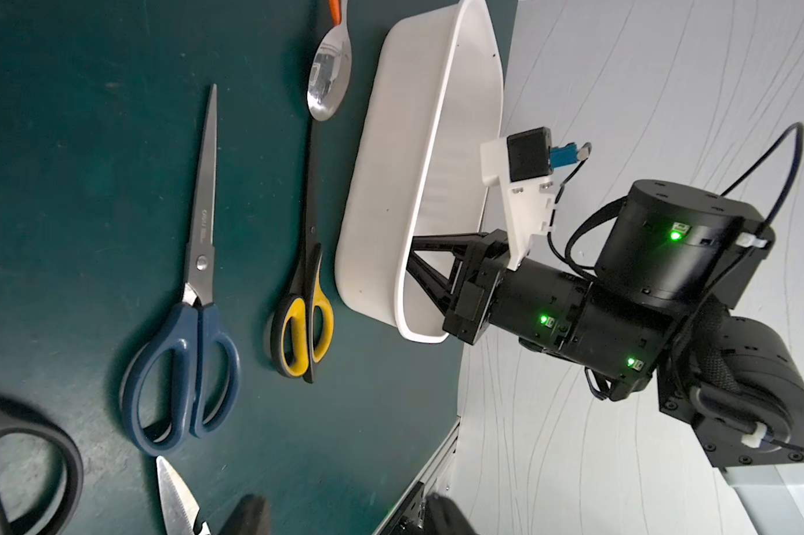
how far do my fingers have to go to hit the spoon at (329, 74), each way
Use meters.
left: 0.012 metres, up: 0.096 metres, forward: 0.211 metres
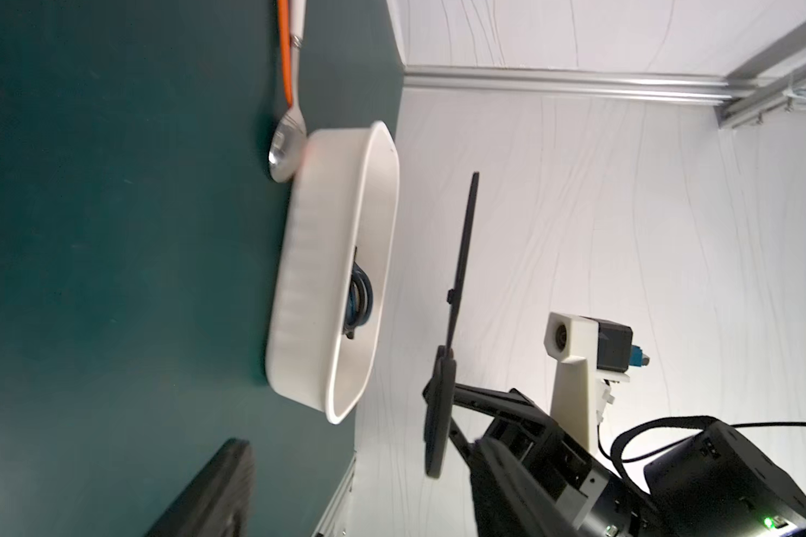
how far do my fingers have to go to hit the orange stick, each way
Use meters.
left: 0.055 metres, up: 0.099 metres, forward: 0.223 metres
